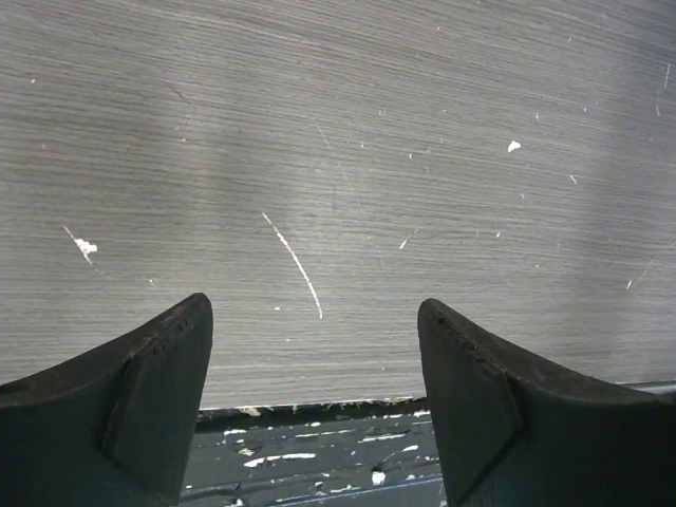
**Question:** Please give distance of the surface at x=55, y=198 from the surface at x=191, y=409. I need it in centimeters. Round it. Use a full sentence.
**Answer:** Measured in 3D, the distance from the surface at x=55, y=198 to the surface at x=191, y=409 is 16 cm.

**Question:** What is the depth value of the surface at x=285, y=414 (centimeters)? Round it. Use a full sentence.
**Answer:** The surface at x=285, y=414 is at a depth of 31 cm.

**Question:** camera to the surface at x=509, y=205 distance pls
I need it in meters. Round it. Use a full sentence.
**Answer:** The distance from the camera to the surface at x=509, y=205 is 0.33 m.

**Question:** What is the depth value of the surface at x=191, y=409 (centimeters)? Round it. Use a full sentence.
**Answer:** The surface at x=191, y=409 lies at roughly 12 cm from the camera.

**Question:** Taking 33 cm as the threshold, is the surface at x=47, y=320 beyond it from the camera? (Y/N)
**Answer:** N.

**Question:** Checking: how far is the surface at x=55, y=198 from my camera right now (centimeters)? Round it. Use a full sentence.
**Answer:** Seen from the camera, the surface at x=55, y=198 lies at a depth of 22 cm.

